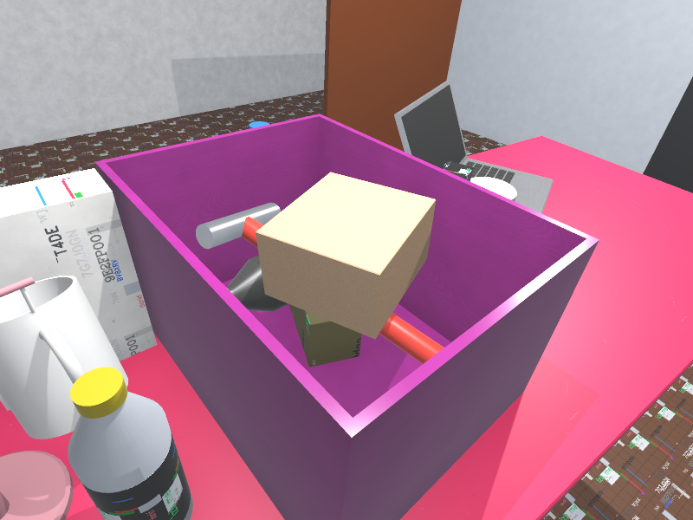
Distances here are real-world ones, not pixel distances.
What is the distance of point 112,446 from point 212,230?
0.733 ft

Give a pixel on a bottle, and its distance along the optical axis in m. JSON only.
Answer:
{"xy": [126, 451], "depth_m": 0.284}

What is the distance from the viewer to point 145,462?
292 mm

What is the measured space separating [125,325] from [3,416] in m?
0.143

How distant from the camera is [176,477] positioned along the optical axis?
338 mm

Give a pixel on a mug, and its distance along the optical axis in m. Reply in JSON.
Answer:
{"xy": [35, 363], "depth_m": 0.323}

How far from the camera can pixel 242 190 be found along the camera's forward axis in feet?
1.901

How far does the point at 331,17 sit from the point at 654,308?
1866 mm

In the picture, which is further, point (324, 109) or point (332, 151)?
point (324, 109)

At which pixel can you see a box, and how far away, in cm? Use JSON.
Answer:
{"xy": [346, 250], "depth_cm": 35.9}

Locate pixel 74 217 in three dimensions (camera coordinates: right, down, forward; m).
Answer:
(-0.254, -0.040, 0.399)

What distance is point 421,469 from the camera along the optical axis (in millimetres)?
352

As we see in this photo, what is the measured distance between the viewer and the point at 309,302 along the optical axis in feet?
1.310

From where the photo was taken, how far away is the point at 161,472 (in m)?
0.313

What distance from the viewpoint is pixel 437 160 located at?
2.938 ft

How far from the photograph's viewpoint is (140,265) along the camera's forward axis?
46.1cm

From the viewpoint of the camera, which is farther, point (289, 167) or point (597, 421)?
point (289, 167)

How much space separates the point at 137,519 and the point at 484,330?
290mm

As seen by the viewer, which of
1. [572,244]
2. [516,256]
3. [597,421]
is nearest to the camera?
[572,244]

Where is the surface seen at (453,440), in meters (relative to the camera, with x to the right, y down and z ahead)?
(0.095, 0.161, 0.381)
